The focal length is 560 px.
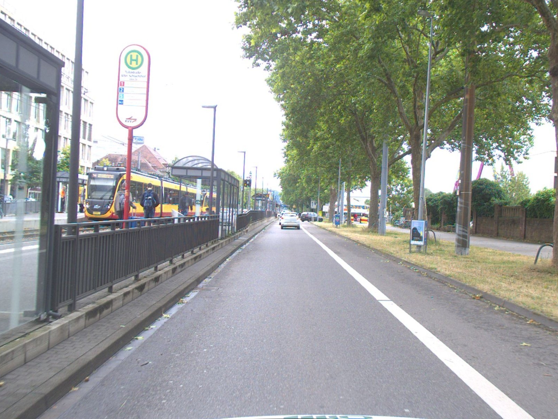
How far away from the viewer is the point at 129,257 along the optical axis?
8.68m

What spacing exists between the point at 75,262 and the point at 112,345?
1.05m

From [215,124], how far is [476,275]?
1057cm

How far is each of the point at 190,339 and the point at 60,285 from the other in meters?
1.67

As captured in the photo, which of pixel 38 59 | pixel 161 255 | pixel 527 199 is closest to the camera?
pixel 38 59

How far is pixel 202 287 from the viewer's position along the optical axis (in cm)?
1174

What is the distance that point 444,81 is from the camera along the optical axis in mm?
25537

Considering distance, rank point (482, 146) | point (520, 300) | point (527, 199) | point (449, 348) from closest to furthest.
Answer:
1. point (449, 348)
2. point (520, 300)
3. point (527, 199)
4. point (482, 146)

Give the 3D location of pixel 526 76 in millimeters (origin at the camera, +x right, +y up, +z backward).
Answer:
(10126, 5174, -22658)

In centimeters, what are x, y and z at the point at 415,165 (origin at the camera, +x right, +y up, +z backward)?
(699, 215, -2860)

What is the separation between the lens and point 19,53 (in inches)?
196

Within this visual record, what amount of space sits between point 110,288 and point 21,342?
2.59 m

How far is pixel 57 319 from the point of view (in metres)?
5.85

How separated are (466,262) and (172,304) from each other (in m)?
11.4

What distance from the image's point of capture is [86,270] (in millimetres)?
6872

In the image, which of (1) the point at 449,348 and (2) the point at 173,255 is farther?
(2) the point at 173,255

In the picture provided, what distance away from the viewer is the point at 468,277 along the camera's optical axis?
12760 mm

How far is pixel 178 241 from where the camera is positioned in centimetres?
1273

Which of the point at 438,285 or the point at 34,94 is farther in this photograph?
the point at 438,285

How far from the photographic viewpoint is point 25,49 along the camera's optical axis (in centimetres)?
503

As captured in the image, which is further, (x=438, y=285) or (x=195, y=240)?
(x=195, y=240)

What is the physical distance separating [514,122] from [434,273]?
21.2 m

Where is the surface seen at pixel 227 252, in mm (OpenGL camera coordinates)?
(-1746, -1409, -19267)
